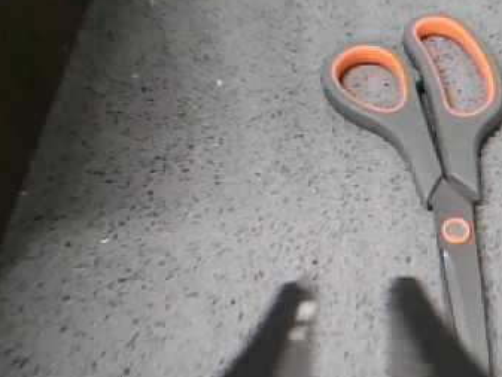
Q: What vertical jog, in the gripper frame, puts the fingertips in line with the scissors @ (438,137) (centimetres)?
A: It's 3.9 centimetres down.
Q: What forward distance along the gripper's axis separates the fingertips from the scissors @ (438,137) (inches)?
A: Roughly 7.4 inches ahead of the tips.
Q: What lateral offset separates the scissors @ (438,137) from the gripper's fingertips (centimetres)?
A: Probably 4.0 centimetres right.
